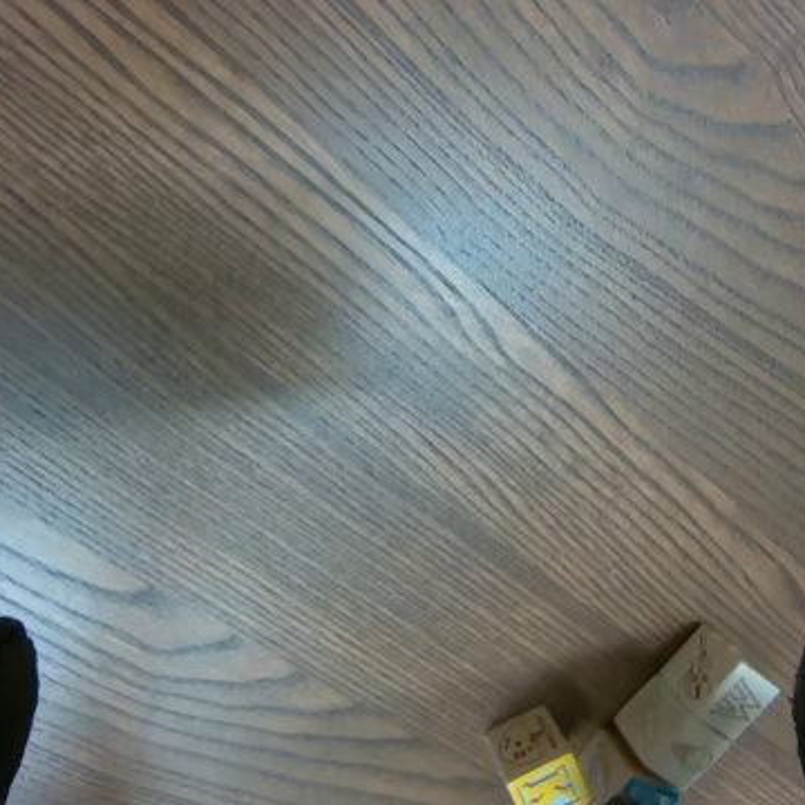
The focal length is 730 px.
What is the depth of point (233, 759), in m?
0.298
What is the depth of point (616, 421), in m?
0.287
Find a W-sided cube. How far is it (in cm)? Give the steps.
Pixel: (707, 694)
Opposite edges: (643, 762), (741, 658)
Size in the image = sqrt((741 - 643)^2 + (762 - 658)^2) = 143 px
Real size: about 6.0 cm
Distance = focal length * real size / size in the image = 730 * 6.0 / 143 = 30.6 cm
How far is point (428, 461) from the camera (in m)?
0.276
